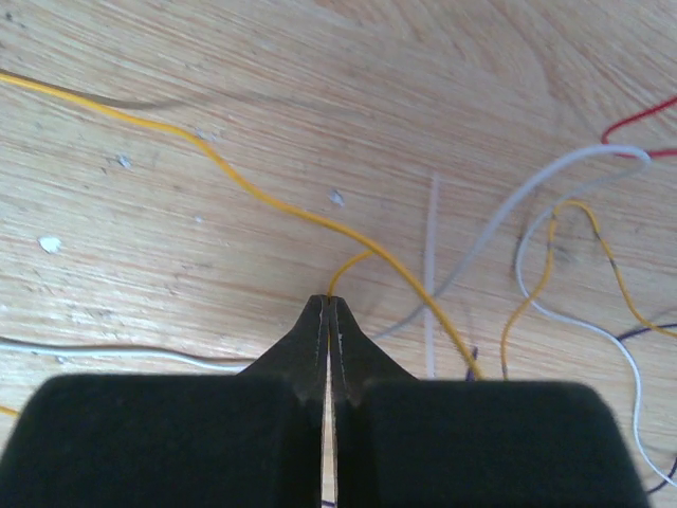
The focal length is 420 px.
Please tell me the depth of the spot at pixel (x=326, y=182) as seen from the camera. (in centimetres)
14.2 centimetres.
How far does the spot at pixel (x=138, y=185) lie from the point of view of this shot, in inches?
5.0 inches.
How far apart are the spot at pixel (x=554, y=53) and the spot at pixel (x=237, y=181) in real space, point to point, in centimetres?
12.1 centimetres.
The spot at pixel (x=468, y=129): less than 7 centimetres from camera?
No.
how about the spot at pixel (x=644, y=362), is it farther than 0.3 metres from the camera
No.
